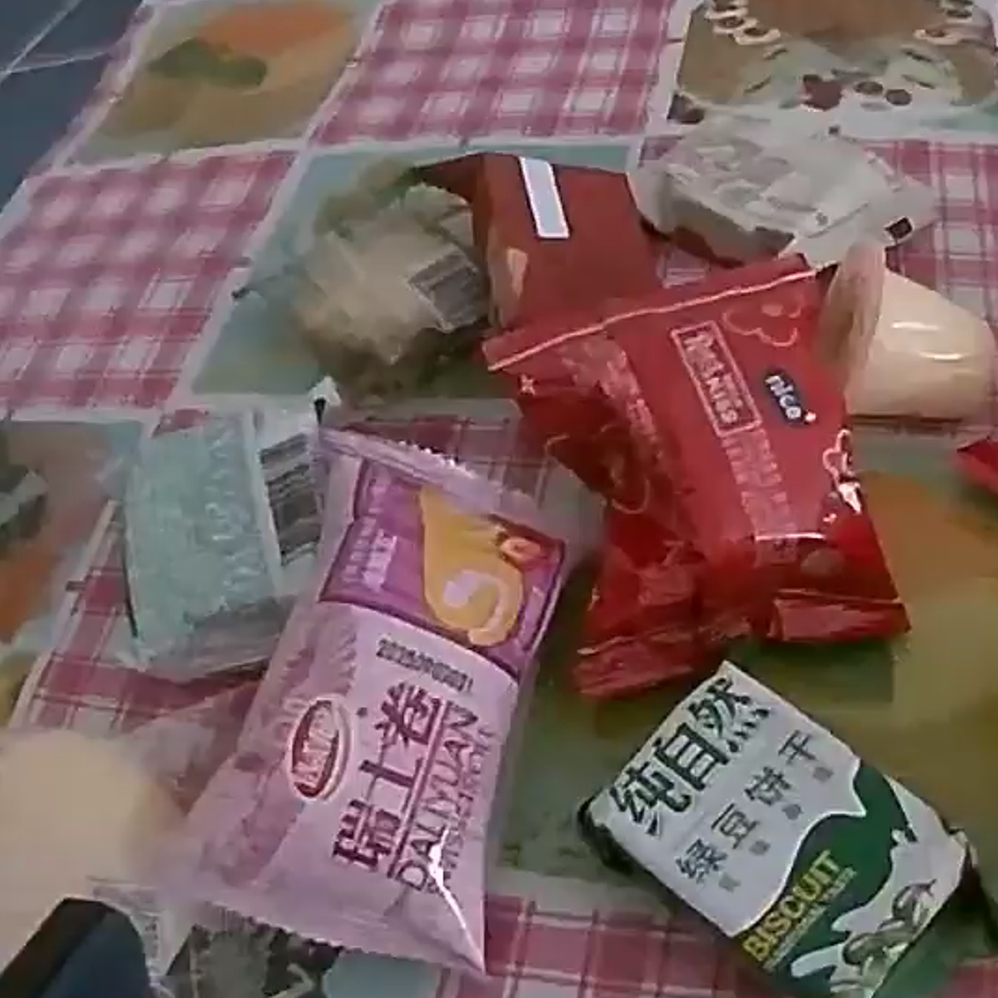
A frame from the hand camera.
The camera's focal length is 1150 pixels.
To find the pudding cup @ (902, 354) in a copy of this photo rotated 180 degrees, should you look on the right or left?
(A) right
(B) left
B

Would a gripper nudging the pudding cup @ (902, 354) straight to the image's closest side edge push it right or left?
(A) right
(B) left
A

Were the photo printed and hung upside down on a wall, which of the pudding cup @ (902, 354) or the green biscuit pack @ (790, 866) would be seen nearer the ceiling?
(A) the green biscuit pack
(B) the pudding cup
A

